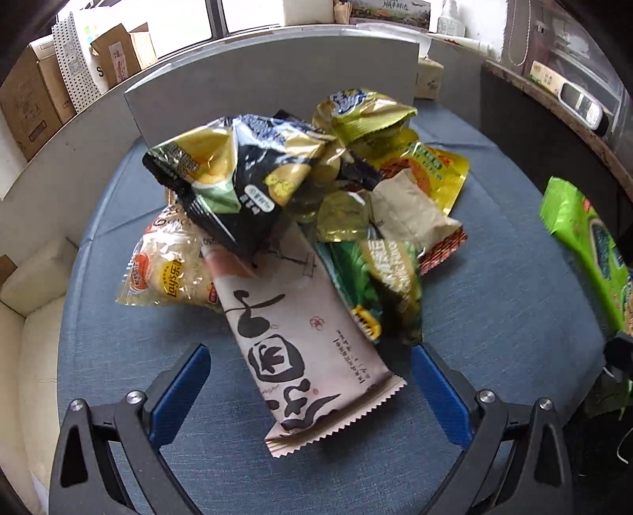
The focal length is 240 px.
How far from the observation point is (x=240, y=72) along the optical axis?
144 mm

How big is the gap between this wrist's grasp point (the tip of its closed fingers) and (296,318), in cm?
2.8

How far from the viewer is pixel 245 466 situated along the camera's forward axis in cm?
9.7

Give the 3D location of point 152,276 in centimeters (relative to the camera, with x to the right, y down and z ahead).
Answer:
(-9.5, 0.1, 12.1)

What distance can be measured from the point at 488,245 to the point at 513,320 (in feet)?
0.208

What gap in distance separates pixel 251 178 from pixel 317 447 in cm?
13.5

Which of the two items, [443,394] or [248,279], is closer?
[443,394]

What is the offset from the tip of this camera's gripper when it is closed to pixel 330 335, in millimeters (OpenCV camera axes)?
(8, -7, -24)

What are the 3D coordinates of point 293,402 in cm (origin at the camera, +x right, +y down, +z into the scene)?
(-0.7, 5.0, 8.6)

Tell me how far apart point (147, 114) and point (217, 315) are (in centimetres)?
18.8

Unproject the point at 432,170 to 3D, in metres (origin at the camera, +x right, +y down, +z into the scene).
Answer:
(0.105, -0.091, 0.180)

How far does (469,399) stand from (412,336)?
0.052m

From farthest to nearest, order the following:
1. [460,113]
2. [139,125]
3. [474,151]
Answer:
[460,113]
[474,151]
[139,125]

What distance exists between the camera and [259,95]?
0.169 meters

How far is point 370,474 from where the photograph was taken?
9.2 cm

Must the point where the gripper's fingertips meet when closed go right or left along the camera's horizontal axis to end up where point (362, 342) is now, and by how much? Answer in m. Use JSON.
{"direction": "right", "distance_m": 0.024}

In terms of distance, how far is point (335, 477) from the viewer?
9.3cm

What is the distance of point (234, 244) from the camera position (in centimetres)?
9.7

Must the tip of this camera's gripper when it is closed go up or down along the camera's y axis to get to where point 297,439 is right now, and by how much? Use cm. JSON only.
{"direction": "down", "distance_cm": 3.3}

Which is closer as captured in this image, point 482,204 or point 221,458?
point 221,458

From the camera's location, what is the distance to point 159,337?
0.444 feet

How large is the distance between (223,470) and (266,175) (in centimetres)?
15.5

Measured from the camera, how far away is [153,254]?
0.125 meters

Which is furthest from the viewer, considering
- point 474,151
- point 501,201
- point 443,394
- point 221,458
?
point 474,151

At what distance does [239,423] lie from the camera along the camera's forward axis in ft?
0.359

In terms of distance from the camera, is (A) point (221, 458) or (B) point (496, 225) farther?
(B) point (496, 225)

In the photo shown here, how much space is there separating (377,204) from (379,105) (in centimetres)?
7.8
